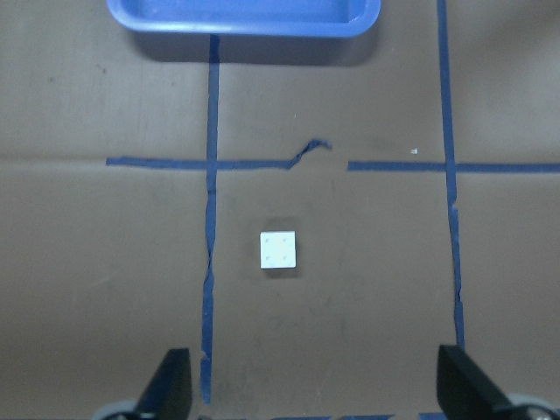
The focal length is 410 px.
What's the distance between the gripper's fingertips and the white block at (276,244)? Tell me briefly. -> Distance is 21.2 centimeters.
